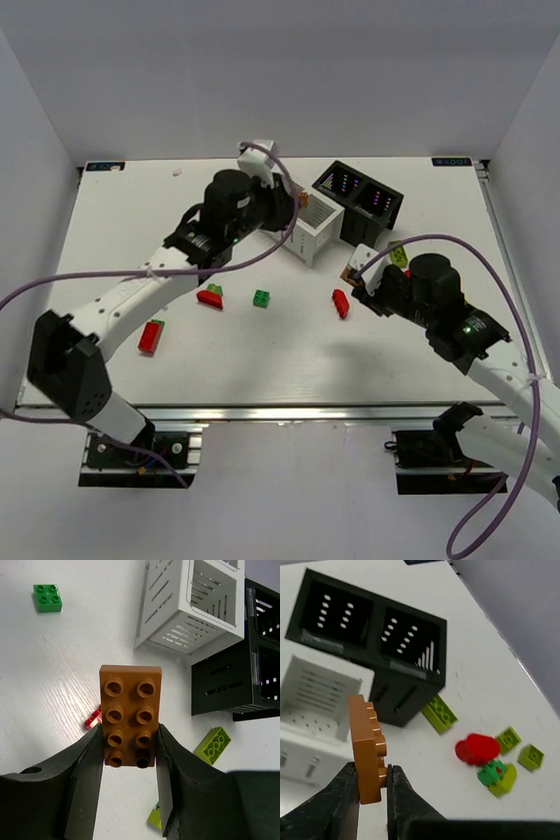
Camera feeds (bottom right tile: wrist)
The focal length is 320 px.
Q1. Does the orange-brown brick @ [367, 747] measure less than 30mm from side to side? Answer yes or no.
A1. yes

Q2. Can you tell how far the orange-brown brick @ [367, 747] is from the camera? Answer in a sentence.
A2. Seen from the camera, the orange-brown brick @ [367, 747] lies at a depth of 5.2in.

